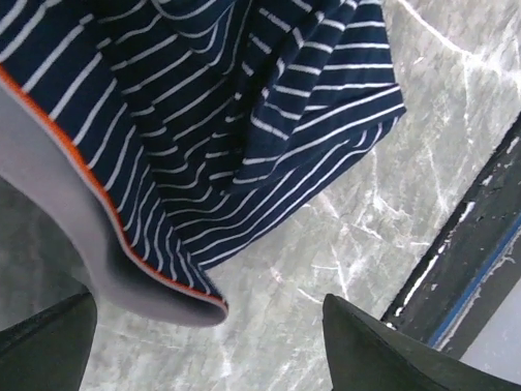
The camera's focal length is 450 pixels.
Distance from the end of the fingers to the striped cloth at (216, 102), please. Measure in m. A rough figure will do.
0.06 meters.

